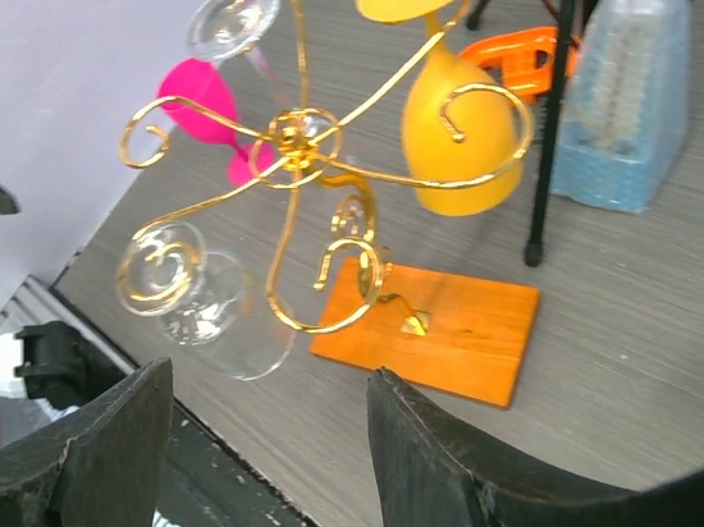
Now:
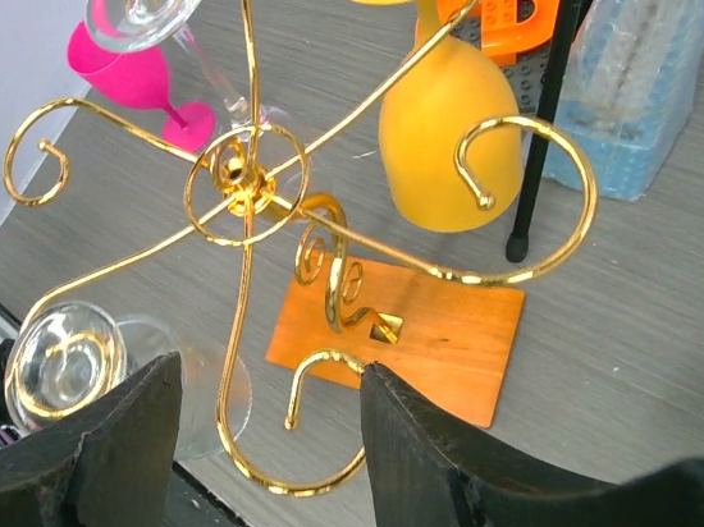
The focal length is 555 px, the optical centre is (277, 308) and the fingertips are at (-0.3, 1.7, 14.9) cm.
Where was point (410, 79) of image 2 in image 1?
[422, 84]
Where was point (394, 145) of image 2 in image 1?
[412, 136]
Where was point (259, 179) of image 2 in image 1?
[305, 144]
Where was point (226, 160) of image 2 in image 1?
[282, 129]
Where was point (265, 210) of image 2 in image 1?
[309, 166]
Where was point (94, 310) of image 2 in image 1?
[187, 227]
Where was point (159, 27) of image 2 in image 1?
[237, 43]
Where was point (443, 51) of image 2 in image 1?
[446, 63]
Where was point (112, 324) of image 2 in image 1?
[200, 239]
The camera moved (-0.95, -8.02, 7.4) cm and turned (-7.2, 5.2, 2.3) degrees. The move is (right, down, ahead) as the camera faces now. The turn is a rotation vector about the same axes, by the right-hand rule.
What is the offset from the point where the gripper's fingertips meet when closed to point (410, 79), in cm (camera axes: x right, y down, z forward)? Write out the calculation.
Same point in image 1: (422, 84)
Lens distortion: small
With the camera's turn undone = (422, 84) rotated by (7.2, -5.2, -2.3) degrees = (366, -2)
Shift in y = -2 - 79 = -81 px
Pixels from centre = -2 - 308 = -310 px
Depth = (focal length × move down - pixels from centre × move ahead) / shift = (555 × (-8.02) - (-310) × 7.4) / (-81) = (-4451.1 - (-2294)) / (-81) = -2157.1 / (-81) = 26.6 cm
Right of the camera = (x - centre x) × depth / focal length = (410 - 277) × 26.6 / 555 = 6.4 cm
Down from the camera = (y - centre y) × depth / focal length = (79 - 308) × 26.6 / 555 = -11.0 cm
Offset = (right, down, depth) - fingertips = (6.4, -11.0, 26.6) - (-0.3, 1.7, 14.9) = (6.7, -12.7, 11.7) cm
If I closed now, would that point be between the fingertips? no
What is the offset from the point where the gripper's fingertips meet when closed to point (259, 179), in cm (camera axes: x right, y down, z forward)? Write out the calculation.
Same point in image 1: (305, 144)
Lens distortion: small
With the camera's turn undone = (305, 144) rotated by (7.2, -5.2, -2.3) degrees = (246, 65)
Shift in y = 65 - 179 = -114 px
Pixels from centre = 65 - 308 = -243 px
Depth = (focal length × move down - pixels from centre × move ahead) / shift = (555 × (-8.02) - (-243) × 7.4) / (-114) = (-4451.1 - (-1798.2)) / (-114) = -2652.9 / (-114) = 23.3 cm
Right of the camera = (x - centre x) × depth / focal length = (259 - 277) × 23.3 / 555 = -0.8 cm
Down from the camera = (y - centre y) × depth / focal length = (179 - 308) × 23.3 / 555 = -5.4 cm
Offset = (right, down, depth) - fingertips = (-0.8, -5.4, 23.3) - (-0.3, 1.7, 14.9) = (-0.5, -7.1, 8.4) cm
If I closed now, would that point be between the fingertips? no
